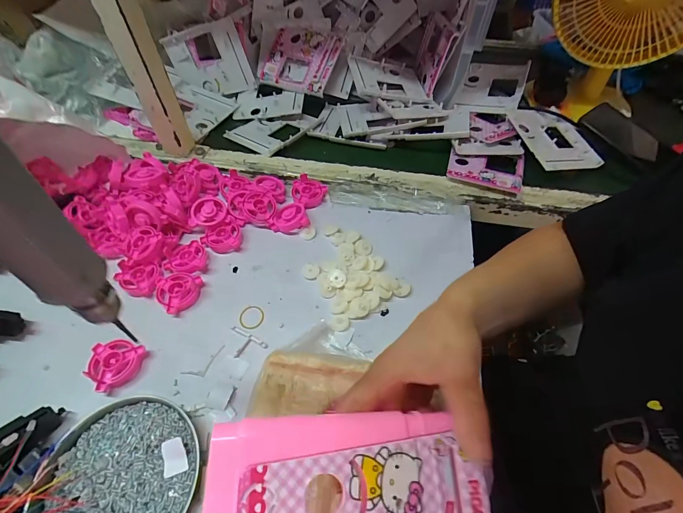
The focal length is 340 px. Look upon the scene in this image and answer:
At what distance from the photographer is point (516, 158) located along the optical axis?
1.781ft

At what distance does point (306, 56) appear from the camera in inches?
25.18

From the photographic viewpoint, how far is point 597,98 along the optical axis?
63.1cm

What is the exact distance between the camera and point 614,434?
20.4 centimetres

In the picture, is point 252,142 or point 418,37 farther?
point 418,37

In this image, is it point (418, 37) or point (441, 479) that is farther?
point (418, 37)

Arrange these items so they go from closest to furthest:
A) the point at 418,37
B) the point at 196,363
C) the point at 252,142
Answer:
the point at 196,363 → the point at 252,142 → the point at 418,37

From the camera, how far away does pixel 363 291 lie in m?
0.411

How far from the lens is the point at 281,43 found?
66.5 centimetres

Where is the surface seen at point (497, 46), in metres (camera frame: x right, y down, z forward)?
(0.398, -0.532, 0.855)

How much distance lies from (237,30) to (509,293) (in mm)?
642

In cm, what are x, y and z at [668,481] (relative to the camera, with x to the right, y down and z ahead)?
(17.0, 11.7, 17.4)

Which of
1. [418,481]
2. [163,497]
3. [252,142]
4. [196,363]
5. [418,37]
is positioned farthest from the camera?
[418,37]

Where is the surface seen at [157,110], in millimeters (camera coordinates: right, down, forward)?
(-269, -213, 492)

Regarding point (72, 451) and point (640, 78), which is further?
point (640, 78)

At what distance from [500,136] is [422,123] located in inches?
4.99

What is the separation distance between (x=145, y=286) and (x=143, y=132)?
0.331 metres

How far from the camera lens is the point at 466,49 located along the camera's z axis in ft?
1.815

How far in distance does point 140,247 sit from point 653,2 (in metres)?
0.771

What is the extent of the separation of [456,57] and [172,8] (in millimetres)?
684

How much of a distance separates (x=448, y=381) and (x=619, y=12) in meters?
0.610

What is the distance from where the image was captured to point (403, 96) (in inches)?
24.31

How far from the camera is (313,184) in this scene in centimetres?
52.2
